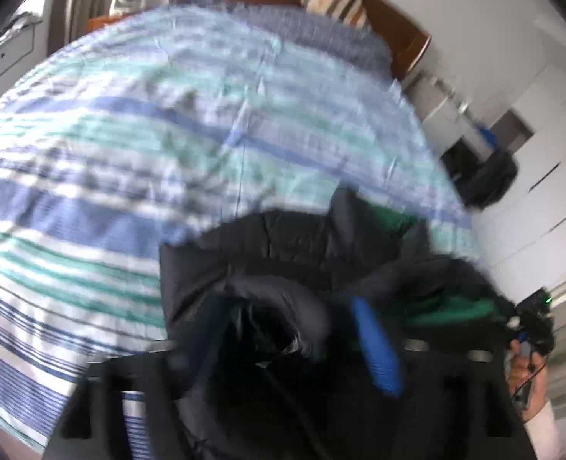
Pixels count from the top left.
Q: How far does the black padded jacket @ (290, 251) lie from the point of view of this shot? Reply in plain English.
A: The camera is separated from the black padded jacket @ (290, 251) by 0.26 metres.
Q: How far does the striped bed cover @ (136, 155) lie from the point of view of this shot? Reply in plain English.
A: The camera is separated from the striped bed cover @ (136, 155) by 0.26 metres.
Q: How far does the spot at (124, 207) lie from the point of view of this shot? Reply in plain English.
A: The camera is separated from the spot at (124, 207) by 0.23 metres.
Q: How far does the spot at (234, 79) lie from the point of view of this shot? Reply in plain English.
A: The camera is separated from the spot at (234, 79) by 0.47 metres.
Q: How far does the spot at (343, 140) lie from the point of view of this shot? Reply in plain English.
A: The camera is separated from the spot at (343, 140) by 0.51 metres.
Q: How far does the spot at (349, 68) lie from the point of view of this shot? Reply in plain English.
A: The camera is separated from the spot at (349, 68) by 0.97 metres.
